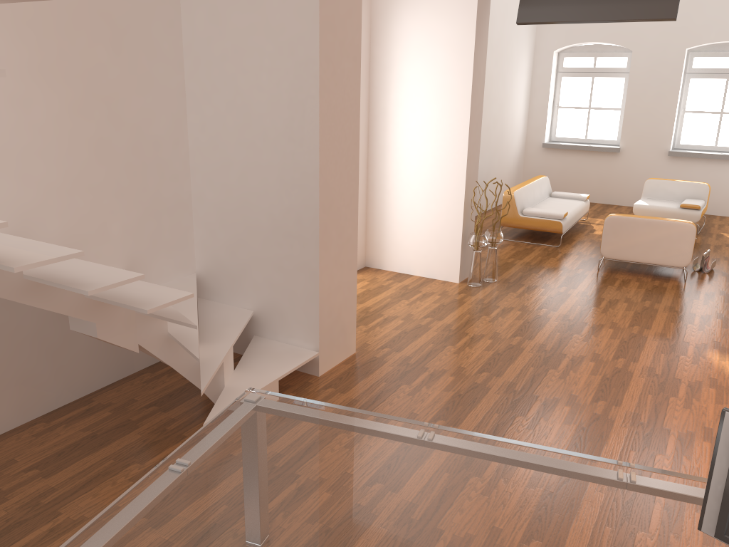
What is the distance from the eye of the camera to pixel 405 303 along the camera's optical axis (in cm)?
593

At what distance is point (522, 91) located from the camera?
1109 centimetres

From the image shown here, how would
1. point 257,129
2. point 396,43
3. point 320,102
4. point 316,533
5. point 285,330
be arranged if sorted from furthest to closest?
point 396,43
point 285,330
point 257,129
point 320,102
point 316,533

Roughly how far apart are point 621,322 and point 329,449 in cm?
414

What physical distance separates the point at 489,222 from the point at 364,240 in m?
3.21

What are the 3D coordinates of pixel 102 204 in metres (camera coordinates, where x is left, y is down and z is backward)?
(1.64, -0.43, -3.96)

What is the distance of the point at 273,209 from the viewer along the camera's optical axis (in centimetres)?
426

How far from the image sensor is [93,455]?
11.3ft

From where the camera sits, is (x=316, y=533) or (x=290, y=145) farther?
(x=290, y=145)

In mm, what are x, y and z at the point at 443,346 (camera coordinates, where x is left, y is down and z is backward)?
(-626, 575, -4975)

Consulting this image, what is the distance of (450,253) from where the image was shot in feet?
21.5

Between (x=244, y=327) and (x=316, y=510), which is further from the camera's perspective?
(x=244, y=327)

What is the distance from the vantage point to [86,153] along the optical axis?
12.5 ft

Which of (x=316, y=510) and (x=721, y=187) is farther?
(x=721, y=187)

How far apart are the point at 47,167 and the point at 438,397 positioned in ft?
9.06

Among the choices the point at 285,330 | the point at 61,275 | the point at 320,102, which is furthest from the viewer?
the point at 285,330

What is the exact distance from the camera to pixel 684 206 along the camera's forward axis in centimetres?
903

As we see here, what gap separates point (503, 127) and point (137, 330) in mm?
8346

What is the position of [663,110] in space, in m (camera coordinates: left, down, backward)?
(-4.98, -2.72, -10.51)

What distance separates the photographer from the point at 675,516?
1886mm

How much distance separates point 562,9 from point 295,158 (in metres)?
3.32

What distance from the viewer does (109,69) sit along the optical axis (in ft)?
12.6

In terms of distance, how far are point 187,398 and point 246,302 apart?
841mm
